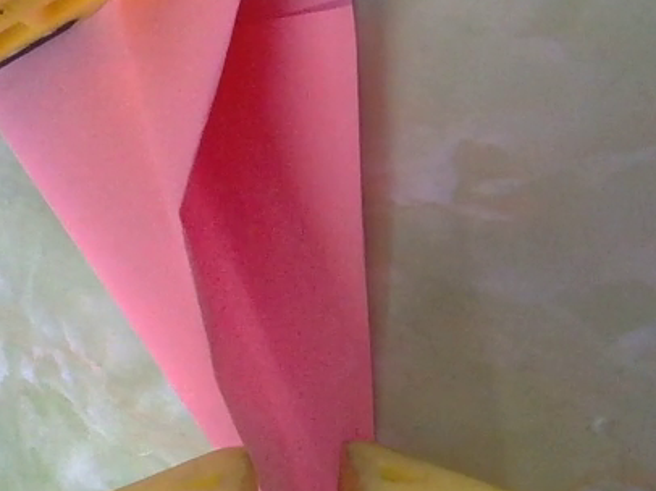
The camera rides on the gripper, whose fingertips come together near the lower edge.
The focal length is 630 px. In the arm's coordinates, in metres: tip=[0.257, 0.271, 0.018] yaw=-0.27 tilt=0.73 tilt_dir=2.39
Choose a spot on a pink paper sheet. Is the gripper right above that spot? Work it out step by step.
Pink paper sheet: at (181, 130)
Where the gripper would land: (318, 463)
Gap right in the picture: about -0.025 m
Gap up in the picture: about 0.052 m
Picture right, in the arm's axes = (cos(yaw), sin(yaw)) = (cos(-0.27), sin(-0.27)) = (0.964, -0.267)
Picture up, in the arm's axes = (-sin(yaw), cos(yaw)) = (0.267, 0.964)
Move = gap right * picture right + gap up * picture up = -0.025 * (0.964, -0.267) + 0.052 * (0.267, 0.964) = (-0.010, 0.057) m
Target = tip + move = (0.257, 0.271) + (-0.010, 0.057) = (0.247, 0.328) m
Distance to move = sqrt((-0.010)^2 + 0.057^2) = 0.058 m
Lined up (within 0.02 m)? 0.058 >= 0.02, so no
